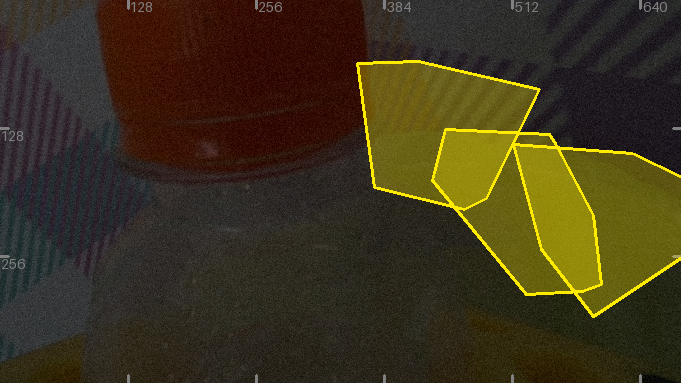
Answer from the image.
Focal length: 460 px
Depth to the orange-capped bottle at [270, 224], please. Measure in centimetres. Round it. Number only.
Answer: 7
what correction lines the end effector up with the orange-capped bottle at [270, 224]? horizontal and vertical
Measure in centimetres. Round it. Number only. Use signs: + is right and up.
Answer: [-1, 3]
